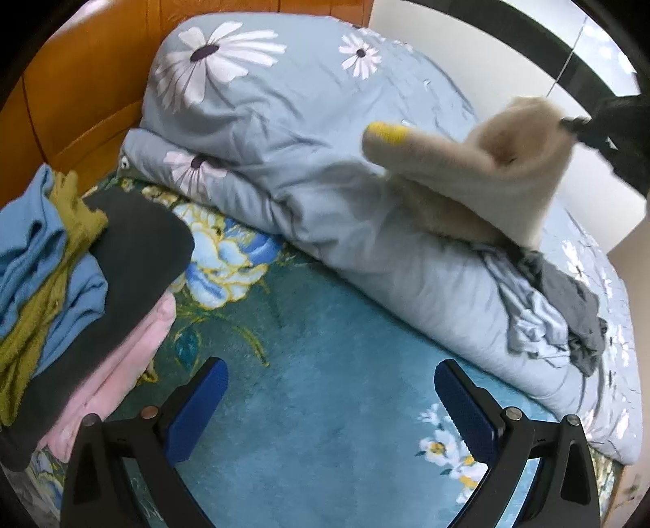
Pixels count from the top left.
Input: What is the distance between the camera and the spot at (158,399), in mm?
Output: 223 millimetres
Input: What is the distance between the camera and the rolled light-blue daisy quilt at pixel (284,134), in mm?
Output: 286 millimetres
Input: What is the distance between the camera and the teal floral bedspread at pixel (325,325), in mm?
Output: 313 millimetres
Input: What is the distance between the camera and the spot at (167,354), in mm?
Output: 253 millimetres
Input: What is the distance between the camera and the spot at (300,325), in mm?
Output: 306 millimetres
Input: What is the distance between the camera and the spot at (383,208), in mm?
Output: 315 millimetres
